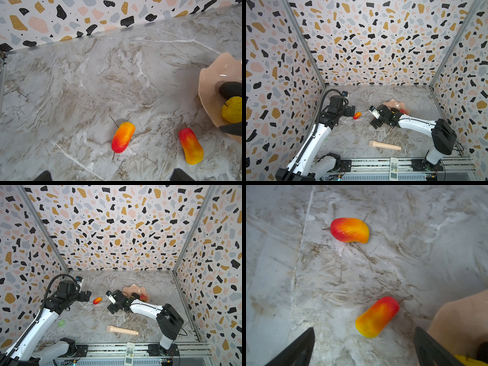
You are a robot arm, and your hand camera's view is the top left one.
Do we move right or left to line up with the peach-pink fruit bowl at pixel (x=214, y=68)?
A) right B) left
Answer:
A
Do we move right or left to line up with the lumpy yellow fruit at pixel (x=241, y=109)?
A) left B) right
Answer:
B
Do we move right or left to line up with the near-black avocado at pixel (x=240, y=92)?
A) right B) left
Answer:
A
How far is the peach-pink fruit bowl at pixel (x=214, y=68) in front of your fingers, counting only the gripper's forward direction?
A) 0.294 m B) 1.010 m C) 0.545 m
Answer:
A
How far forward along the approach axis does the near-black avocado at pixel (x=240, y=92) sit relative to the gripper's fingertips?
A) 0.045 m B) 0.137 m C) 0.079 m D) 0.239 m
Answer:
D
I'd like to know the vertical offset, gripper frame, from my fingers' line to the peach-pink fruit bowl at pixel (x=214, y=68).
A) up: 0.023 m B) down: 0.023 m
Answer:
A
